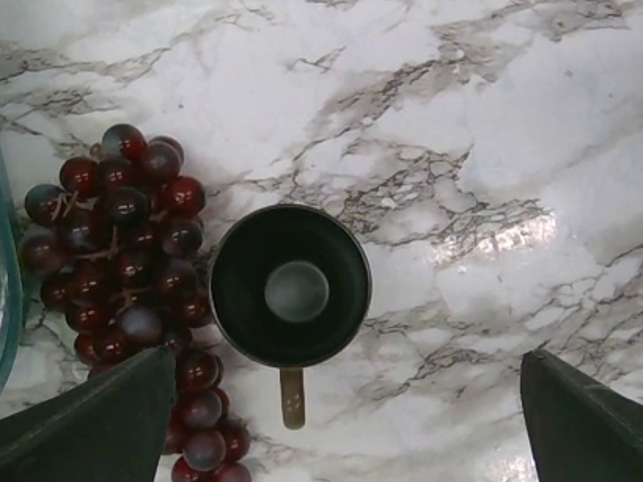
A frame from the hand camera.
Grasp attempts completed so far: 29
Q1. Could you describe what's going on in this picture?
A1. A dark round cup-like object with a short brown handle sits on a white surface with grey marble veining, next to a bunch of dark red grapes. The edge of something pale teal shows at the left. Two dark gripper fingers reach in from the lower corners.

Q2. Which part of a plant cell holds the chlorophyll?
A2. The chloroplasts.

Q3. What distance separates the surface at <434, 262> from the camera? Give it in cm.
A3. 34.1

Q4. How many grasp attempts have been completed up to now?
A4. So far, 29 grasp attempts have been completed.

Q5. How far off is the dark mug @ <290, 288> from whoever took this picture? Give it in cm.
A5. 33.2

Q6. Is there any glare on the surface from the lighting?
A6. Yes, a bright patch on the right.

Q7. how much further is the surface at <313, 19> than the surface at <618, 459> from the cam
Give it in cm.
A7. 26.9

